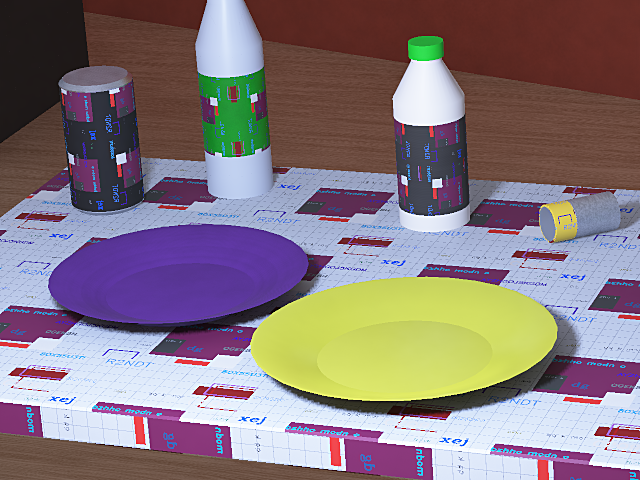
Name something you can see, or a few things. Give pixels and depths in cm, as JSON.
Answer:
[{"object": "battery", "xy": [579, 217], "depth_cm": 211.3}, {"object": "plate", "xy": [403, 338], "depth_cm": 195.0}]

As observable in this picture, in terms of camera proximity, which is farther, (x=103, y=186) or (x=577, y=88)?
(x=577, y=88)

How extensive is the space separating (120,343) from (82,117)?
0.307 meters

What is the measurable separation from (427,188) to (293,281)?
183 mm

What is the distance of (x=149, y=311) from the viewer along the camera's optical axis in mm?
2035

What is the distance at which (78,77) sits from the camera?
7.351ft

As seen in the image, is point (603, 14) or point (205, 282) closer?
point (205, 282)

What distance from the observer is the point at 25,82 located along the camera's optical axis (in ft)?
17.096

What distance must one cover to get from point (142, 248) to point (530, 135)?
9.473 ft

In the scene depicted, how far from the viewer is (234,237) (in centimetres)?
214.1

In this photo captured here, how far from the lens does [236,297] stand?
2.050 metres

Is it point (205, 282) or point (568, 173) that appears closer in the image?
point (205, 282)

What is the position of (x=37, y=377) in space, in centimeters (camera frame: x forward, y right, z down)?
(193.8, -21.7, 10.6)

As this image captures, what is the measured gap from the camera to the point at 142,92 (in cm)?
539.0

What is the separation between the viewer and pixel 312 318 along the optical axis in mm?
1976

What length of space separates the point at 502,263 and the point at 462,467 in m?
0.345

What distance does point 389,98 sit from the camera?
5.239m

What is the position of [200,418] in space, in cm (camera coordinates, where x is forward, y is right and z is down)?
(184.9, -8.8, 13.1)
